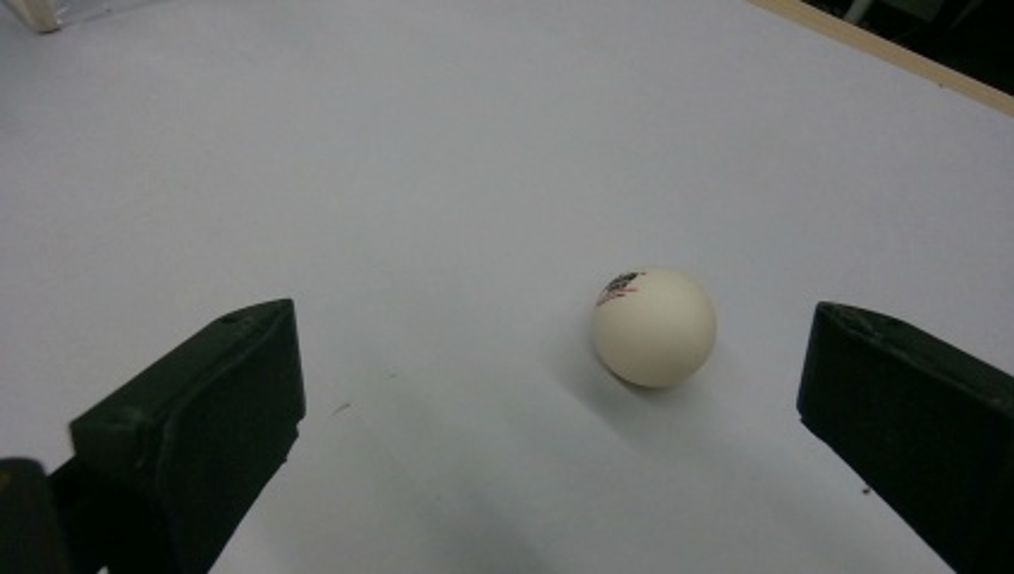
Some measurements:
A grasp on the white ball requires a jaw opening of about 1.5 inches.
